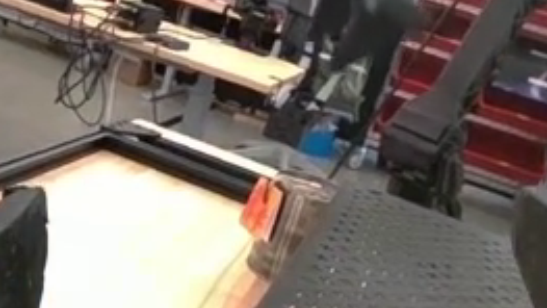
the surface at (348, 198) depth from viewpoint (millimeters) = 450
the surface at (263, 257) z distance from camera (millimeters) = 645
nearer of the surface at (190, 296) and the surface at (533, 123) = surface at (190, 296)
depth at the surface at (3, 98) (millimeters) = 3324
